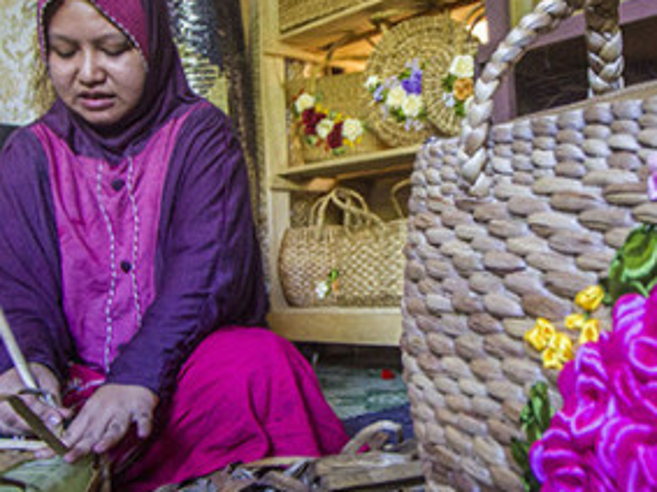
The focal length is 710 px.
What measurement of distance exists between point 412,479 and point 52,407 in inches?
16.8

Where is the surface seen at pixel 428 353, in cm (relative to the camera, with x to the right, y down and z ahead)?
(8, 8, 50)

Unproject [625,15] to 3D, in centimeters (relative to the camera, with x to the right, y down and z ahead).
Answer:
(53, -41, 119)

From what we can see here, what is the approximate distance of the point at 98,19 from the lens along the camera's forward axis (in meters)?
1.28

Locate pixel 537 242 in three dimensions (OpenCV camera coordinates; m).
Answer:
(0.13, 0.00, 0.41)

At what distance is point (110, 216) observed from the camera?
1316 mm

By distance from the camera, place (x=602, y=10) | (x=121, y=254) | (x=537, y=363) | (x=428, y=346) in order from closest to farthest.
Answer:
1. (x=537, y=363)
2. (x=428, y=346)
3. (x=602, y=10)
4. (x=121, y=254)

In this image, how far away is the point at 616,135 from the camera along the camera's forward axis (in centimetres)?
37

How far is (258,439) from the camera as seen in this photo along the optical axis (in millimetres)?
1092

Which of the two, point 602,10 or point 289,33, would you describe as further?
point 289,33

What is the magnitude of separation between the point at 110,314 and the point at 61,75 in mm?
416

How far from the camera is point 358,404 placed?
183cm

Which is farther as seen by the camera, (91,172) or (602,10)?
(91,172)

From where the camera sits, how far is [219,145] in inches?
52.6

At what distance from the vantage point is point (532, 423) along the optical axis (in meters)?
0.41

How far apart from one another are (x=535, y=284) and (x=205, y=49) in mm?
2307

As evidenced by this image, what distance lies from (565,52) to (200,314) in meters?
0.86

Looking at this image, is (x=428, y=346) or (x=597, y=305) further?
(x=428, y=346)

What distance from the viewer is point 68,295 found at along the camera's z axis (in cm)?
129

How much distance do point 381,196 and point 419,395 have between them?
2203 millimetres

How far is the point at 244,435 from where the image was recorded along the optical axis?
1.10 metres

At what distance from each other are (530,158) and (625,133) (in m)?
0.07

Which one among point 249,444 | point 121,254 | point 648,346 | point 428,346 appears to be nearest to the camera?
point 648,346
